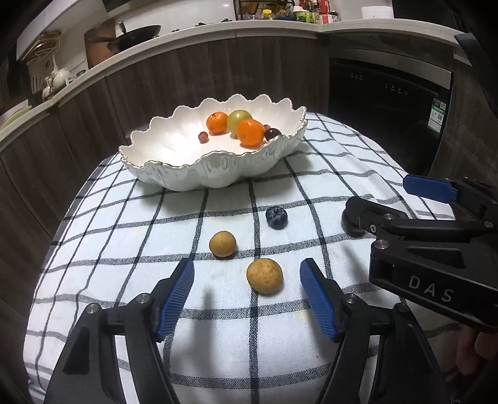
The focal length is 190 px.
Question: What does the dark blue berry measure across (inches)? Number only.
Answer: 0.8

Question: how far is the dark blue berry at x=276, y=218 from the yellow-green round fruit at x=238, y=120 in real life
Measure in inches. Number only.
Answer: 8.2

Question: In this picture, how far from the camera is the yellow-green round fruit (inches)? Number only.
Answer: 11.8

